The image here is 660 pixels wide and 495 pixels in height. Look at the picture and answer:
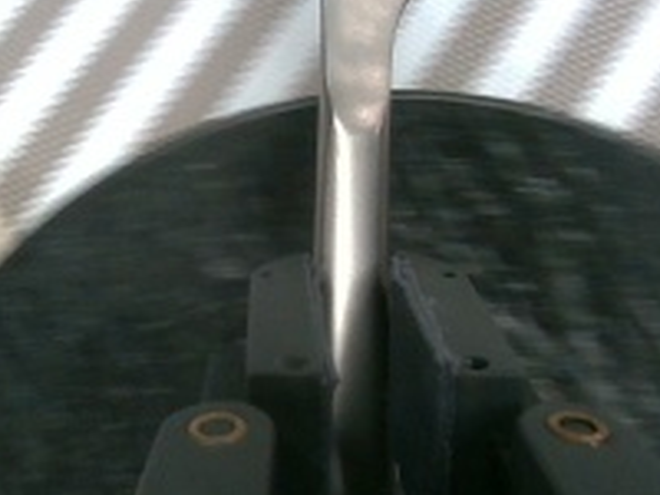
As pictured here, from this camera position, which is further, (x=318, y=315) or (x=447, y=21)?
(x=447, y=21)

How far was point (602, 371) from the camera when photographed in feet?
0.451

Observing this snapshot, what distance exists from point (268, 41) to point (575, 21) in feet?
0.229

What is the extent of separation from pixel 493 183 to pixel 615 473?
0.273ft

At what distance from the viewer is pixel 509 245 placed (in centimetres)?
14.1

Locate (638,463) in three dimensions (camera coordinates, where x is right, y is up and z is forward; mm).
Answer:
(28, -19, 65)

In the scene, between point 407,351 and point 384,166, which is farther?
point 384,166

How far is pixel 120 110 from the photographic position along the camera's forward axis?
0.541 feet

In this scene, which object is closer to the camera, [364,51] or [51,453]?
[364,51]

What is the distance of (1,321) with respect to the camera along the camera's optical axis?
134 millimetres

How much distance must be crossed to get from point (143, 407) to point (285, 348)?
69 millimetres

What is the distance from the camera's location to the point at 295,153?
0.140 metres

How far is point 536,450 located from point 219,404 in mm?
31

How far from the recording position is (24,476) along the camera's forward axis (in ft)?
0.436

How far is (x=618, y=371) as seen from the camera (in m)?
0.137

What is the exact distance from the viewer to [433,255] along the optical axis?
0.142 meters

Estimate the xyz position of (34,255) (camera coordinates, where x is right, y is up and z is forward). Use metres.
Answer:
(-0.057, -0.002, 0.136)

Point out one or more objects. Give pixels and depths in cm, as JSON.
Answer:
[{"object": "metal knife", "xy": [364, 77], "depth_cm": 11.2}]
